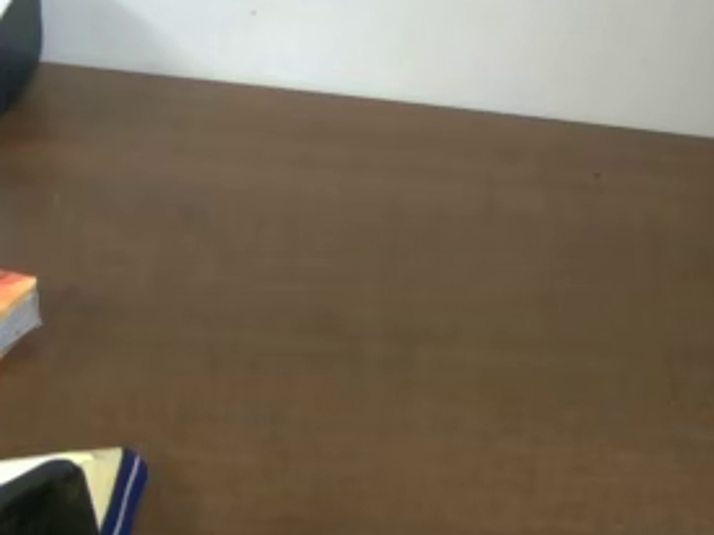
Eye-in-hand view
The spot at (x=539, y=461) is it farther from camera than the spot at (x=428, y=326)? True or false?
False.

Assess if the spot at (x=544, y=453) is at a larger distance from the camera than the spot at (x=562, y=133). True or false?
False.

Say the depth of the spot at (x=658, y=518).
12.4 inches.

how far away is the spot at (x=523, y=474) from the camera in this shot
12.9 inches.

Distance of the spot at (x=384, y=438) from camera < 7.6 inches? True or false?
False.

Please compute the straight-line distance between the spot at (x=544, y=453) and the spot at (x=562, y=133).
13.0 inches.

